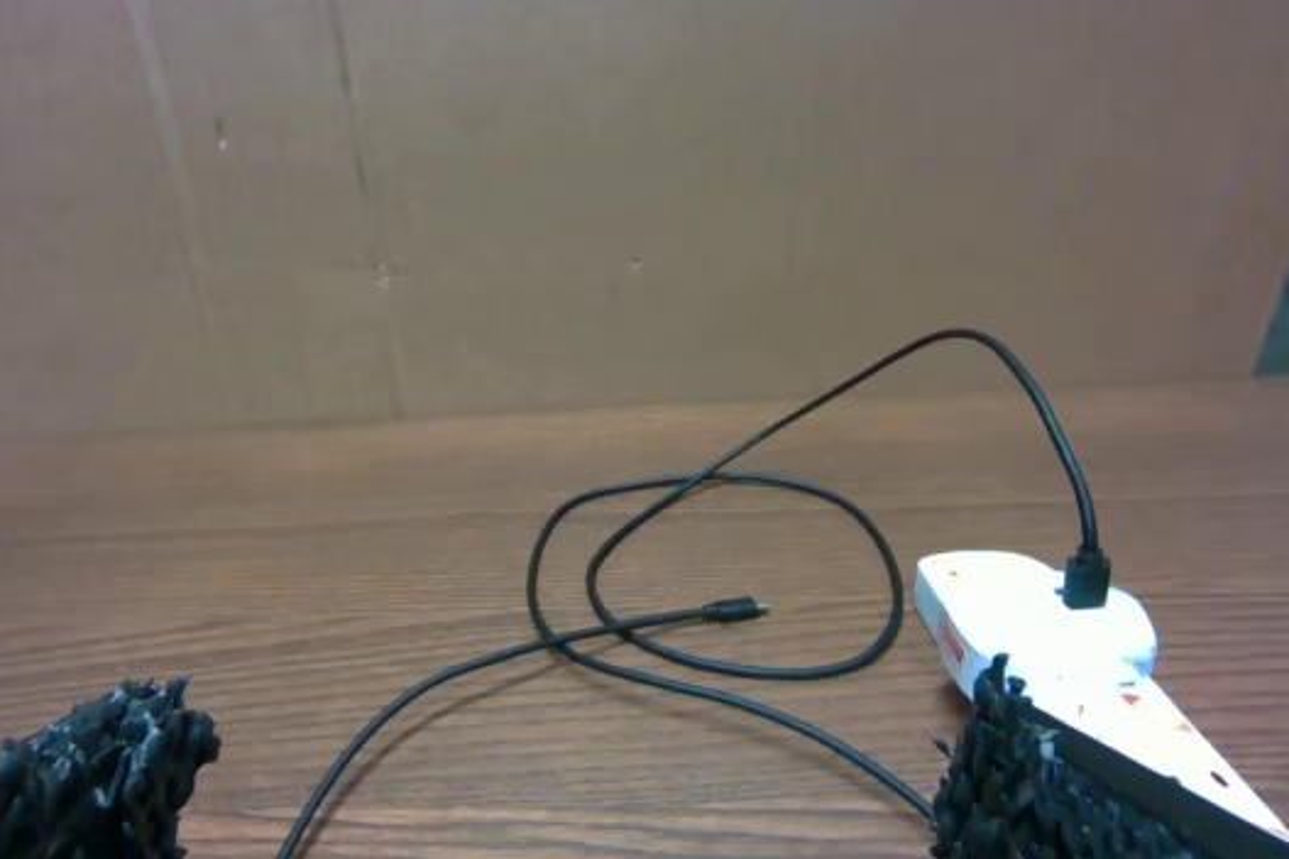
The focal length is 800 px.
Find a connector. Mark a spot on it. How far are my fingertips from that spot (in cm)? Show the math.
Where the fingertips would meet: at (575, 728), depth ≈ 9.5 cm
Connector: at (1087, 573), depth ≈ 28.7 cm
Ahead = object depth − fingertip depth = 28.7 − 9.5 = 19.2 cm
Right of the fingertips ≈ 18.6 cm
Down from the fingertips ≈ 1.5 cm
Straight-line distance = √(ahead² + right² + down²) = √(19.2² + 18.6² + 1.5²) = 26.8 cm
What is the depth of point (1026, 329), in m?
0.608
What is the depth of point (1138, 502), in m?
0.459
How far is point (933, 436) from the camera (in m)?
0.558
